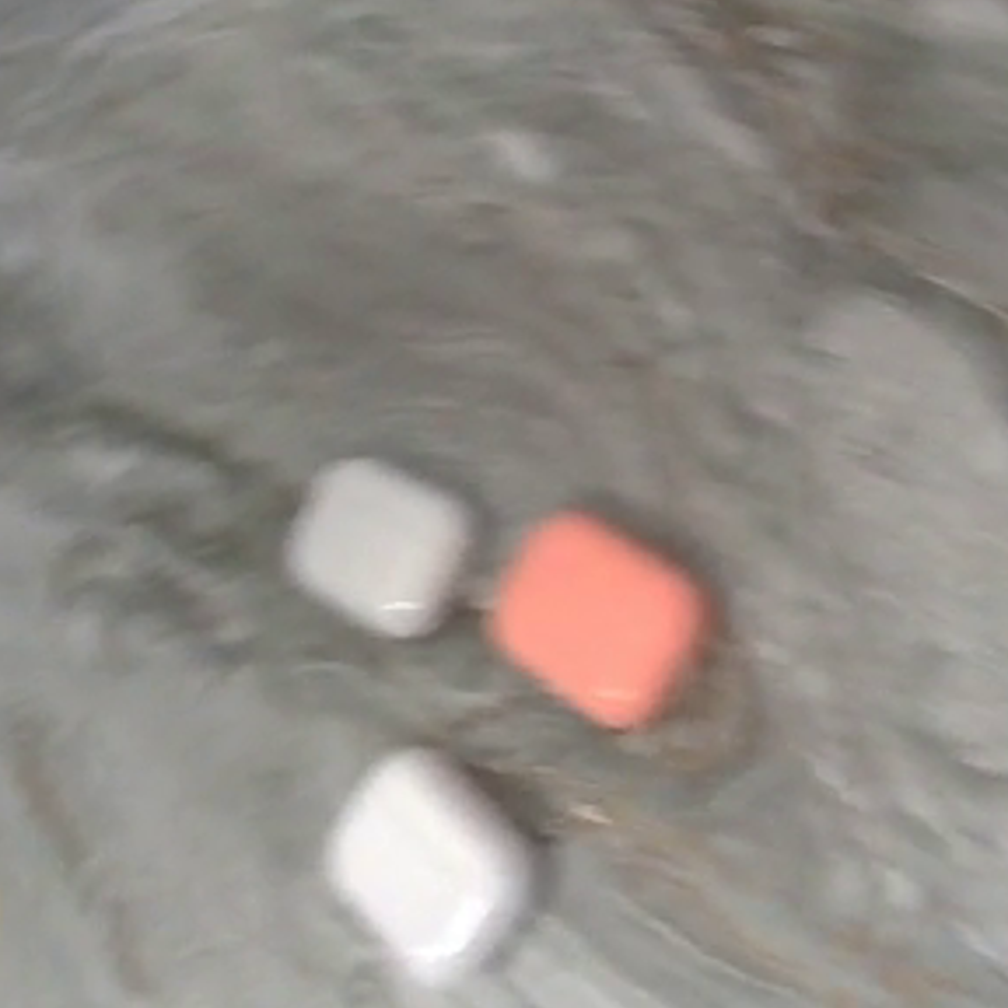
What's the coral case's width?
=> approx. 5.9 cm
